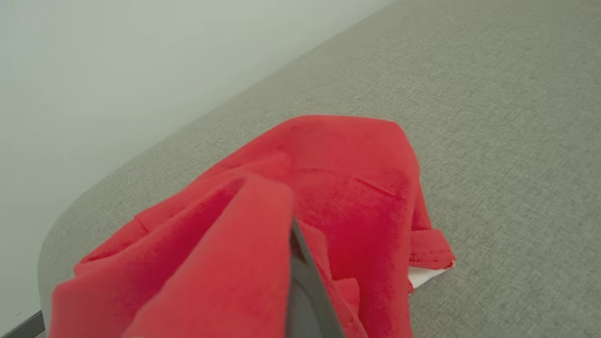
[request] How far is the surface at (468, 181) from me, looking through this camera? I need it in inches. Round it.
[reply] 10
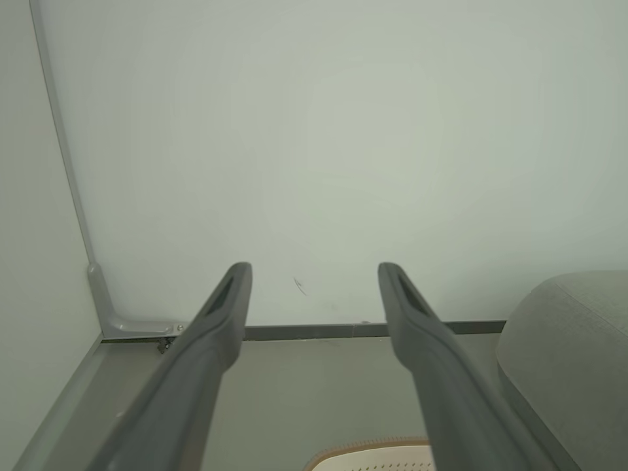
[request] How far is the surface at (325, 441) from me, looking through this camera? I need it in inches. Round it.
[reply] 26
